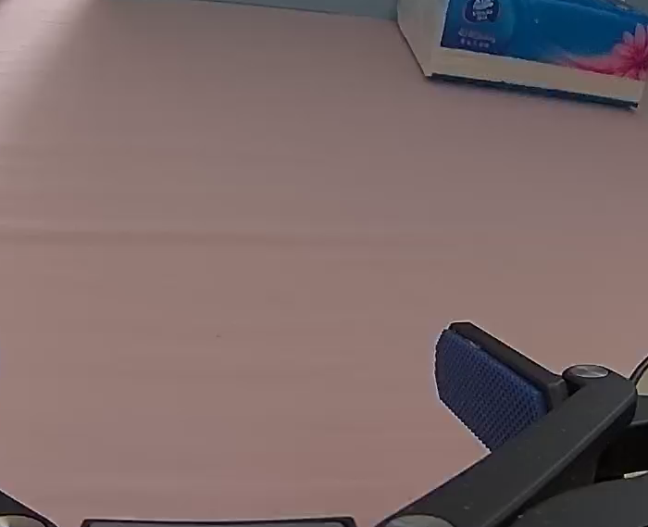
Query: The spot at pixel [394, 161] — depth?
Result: 12.7 inches.
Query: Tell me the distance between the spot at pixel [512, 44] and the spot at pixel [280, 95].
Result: 5.8 inches.
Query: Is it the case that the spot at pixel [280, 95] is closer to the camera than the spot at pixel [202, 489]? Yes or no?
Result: No.
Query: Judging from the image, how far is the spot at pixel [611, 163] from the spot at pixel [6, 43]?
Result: 14.0 inches.
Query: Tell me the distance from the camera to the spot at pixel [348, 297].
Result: 9.6 inches.
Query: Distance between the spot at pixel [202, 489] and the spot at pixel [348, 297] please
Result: 3.7 inches.
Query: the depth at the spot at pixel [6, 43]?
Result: 14.0 inches.
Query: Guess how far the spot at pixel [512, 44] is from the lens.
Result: 15.3 inches.
